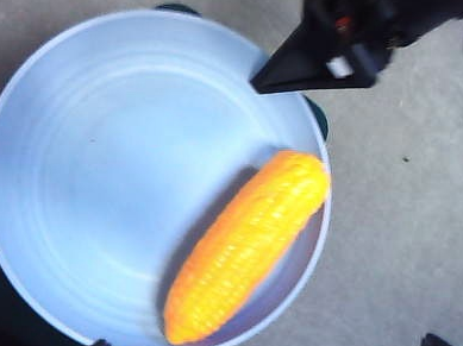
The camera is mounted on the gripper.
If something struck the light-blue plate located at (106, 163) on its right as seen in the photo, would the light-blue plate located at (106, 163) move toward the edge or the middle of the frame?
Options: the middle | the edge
the edge

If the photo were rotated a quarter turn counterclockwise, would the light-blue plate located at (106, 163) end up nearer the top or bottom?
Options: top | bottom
bottom

